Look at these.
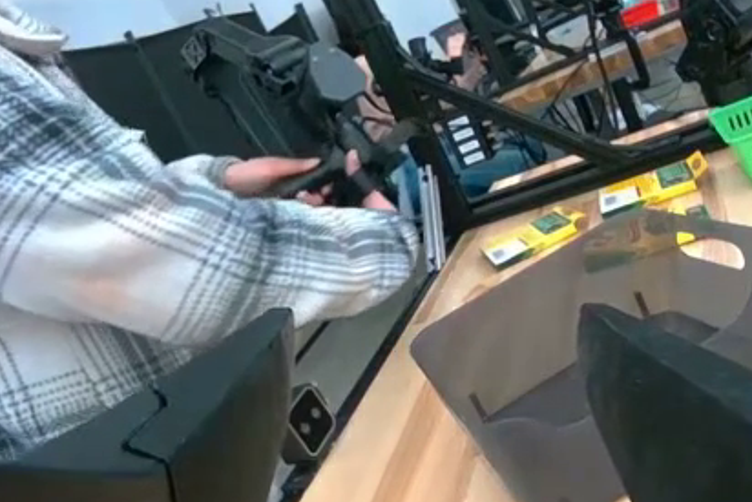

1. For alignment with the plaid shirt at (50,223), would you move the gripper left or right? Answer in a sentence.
The answer is left.
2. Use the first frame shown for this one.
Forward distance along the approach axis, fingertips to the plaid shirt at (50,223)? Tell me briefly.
About 246 mm.
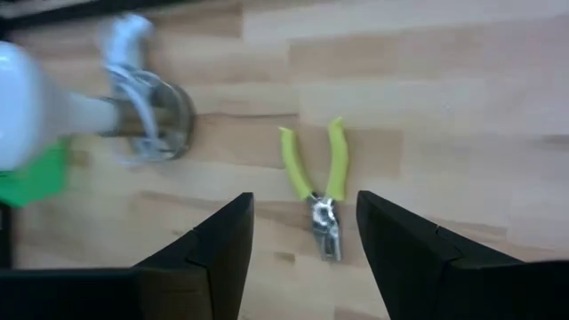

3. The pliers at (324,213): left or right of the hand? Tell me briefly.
Should be right.
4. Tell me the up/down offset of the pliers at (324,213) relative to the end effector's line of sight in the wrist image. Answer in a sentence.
Move 93 mm down.
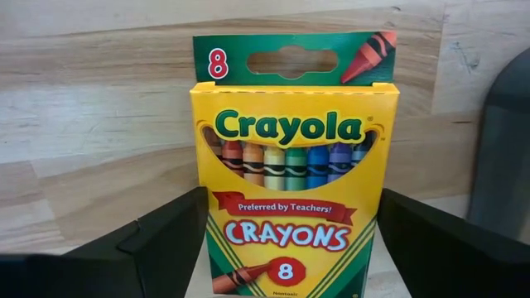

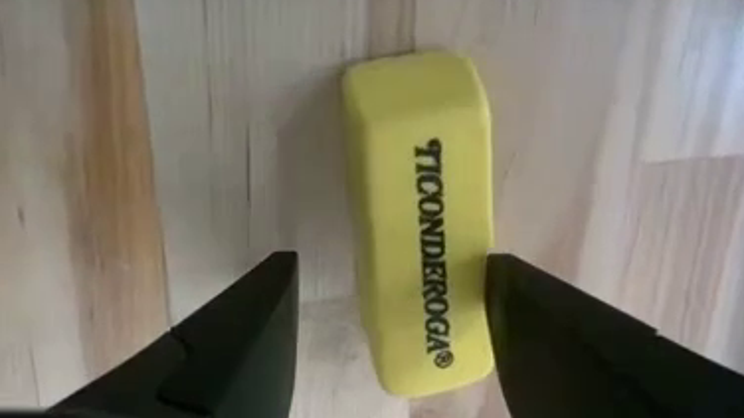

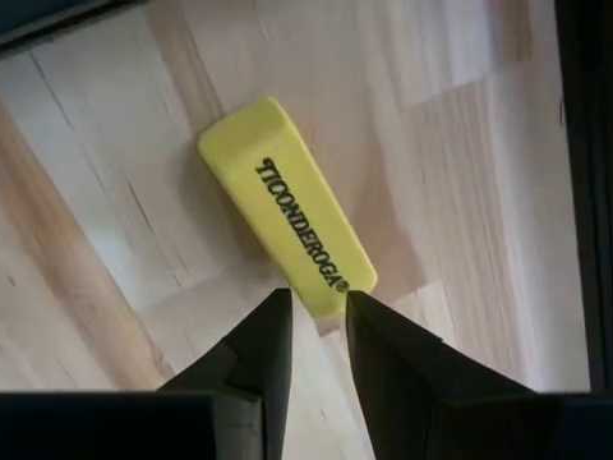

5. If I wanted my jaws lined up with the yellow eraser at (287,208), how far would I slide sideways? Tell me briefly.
Should be 9 mm left.
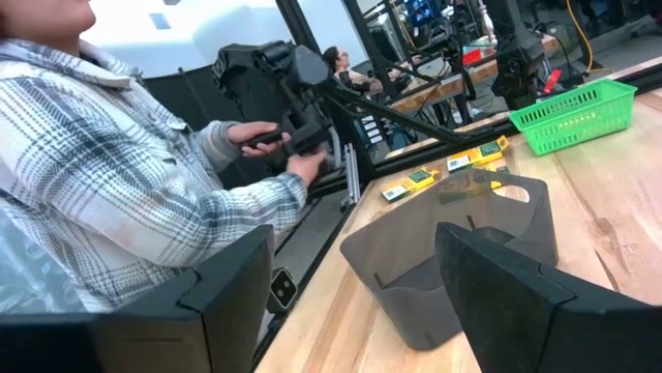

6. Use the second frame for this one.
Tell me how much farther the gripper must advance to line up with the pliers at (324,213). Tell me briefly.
Roughly 153 mm ahead of the tips.
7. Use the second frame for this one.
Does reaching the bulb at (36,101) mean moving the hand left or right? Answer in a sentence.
For the bulb at (36,101), it's left.
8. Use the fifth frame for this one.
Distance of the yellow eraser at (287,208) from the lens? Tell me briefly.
Somewhere near 99 mm.
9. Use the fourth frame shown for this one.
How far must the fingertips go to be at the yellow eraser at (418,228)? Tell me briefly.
About 10 mm.
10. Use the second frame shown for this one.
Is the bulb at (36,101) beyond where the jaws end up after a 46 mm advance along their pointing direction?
yes
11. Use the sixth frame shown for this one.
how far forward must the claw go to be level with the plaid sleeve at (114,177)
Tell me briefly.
Approx. 293 mm.
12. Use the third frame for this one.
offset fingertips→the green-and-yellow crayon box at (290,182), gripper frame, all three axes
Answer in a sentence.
Move 2 mm left, 11 mm up and 9 mm back.
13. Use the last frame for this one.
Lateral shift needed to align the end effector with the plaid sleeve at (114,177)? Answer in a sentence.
It comes to 279 mm left.
